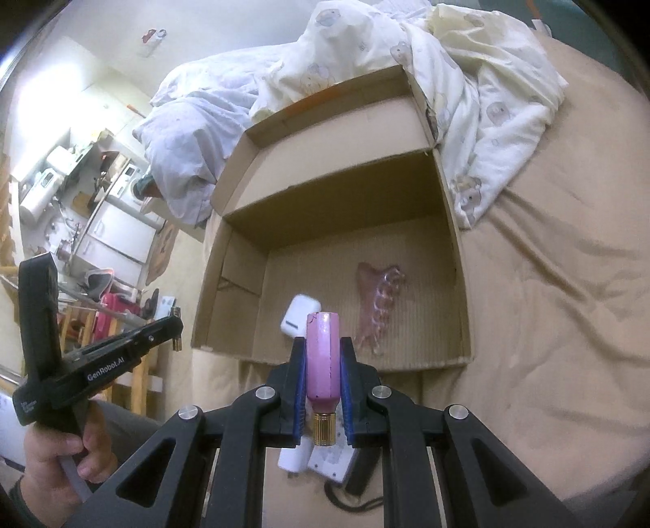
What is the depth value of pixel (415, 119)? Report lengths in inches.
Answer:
9 in
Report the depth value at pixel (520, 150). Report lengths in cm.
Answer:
21 cm
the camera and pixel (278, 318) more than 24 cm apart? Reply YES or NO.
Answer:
YES
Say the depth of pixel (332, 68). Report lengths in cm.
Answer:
31 cm
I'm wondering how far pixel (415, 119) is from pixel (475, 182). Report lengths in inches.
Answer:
4 in
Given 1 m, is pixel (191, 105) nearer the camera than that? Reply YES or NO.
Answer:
YES
